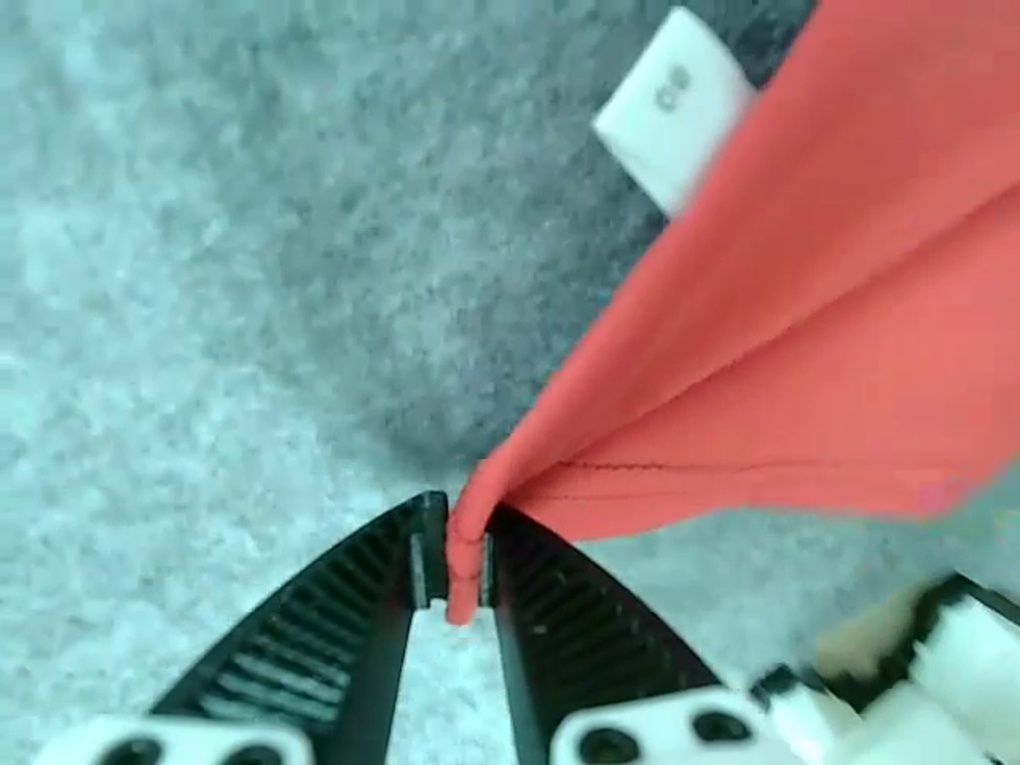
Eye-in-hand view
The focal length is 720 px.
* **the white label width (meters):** 0.016
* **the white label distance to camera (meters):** 0.097
